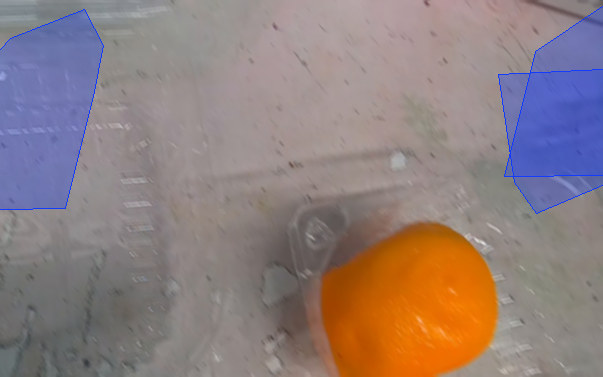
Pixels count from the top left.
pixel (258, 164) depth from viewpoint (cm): 27.6
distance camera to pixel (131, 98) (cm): 26.3
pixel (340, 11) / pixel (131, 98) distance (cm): 13.8
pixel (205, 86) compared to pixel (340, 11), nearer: pixel (205, 86)
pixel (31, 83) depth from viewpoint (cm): 24.6
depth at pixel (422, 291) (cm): 20.6
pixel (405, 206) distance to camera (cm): 29.8
